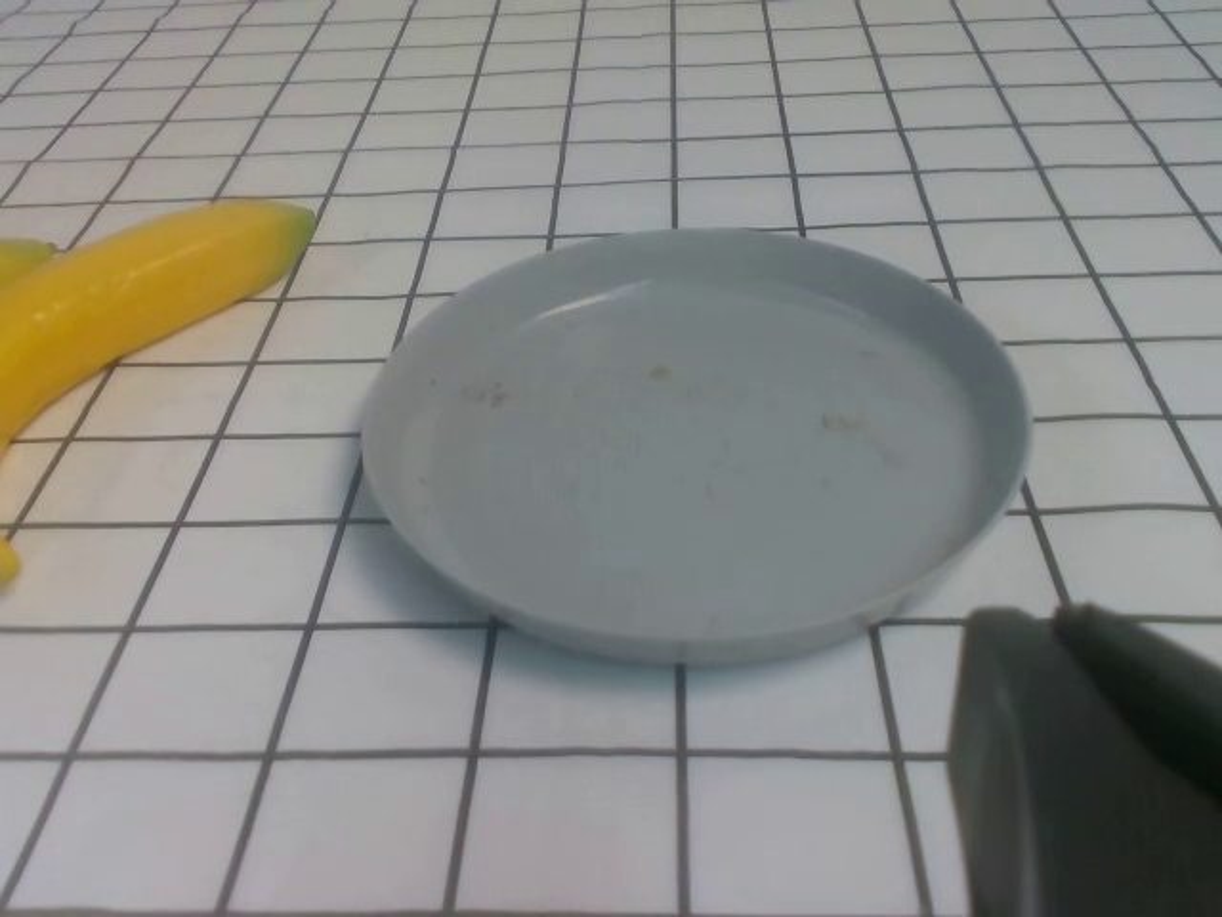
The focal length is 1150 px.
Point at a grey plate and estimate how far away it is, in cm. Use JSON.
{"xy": [676, 447], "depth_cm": 34.4}
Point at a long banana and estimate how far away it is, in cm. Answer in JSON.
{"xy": [125, 291], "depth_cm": 38.3}
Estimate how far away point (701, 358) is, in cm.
37.6
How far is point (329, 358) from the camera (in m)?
0.393
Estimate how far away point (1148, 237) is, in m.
0.419
